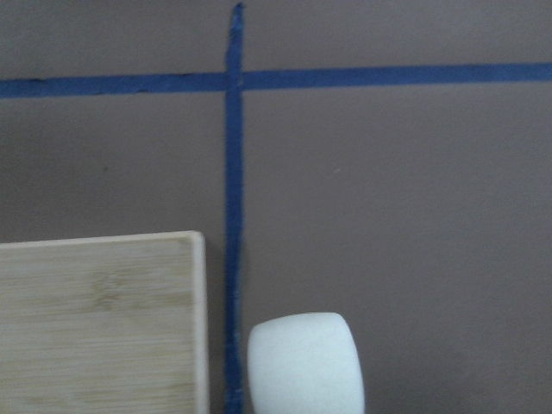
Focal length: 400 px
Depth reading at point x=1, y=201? 20.8 cm.
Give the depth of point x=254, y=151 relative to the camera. 21.3 cm.
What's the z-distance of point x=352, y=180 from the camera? 21.5 cm.
